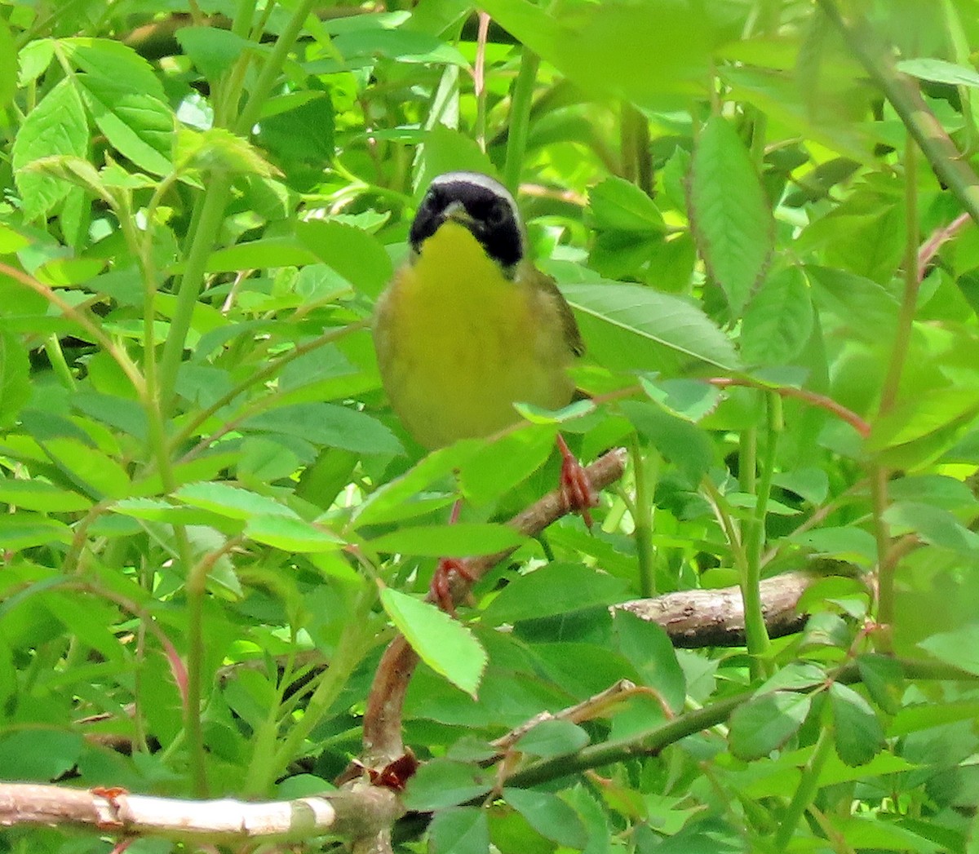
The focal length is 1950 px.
Say how far the green leaf at [729, 211] is from the thin green stem at [757, 542].
(A) 13.5 cm (B) 7.4 cm
Answer:
A
What's the physical length of the green leaf at [729, 211]?
(A) 1.7 cm (B) 7.2 cm (C) 0.9 cm (D) 3.5 cm
Answer:
D
Tell me how far into the scene the green leaf at [729, 211] sits, measured from the camera.
(A) 34.6 cm (B) 71.6 cm
Answer:
A
Judging by the image, how wide do you think the thin green stem at [757, 542] is? Report lengths in centimeters.
Answer:
0.4 cm
What depth does the camera see the thin green stem at [757, 542] at?
(A) 15.2 cm (B) 22.0 cm (C) 31.9 cm (D) 46.3 cm
Answer:
D
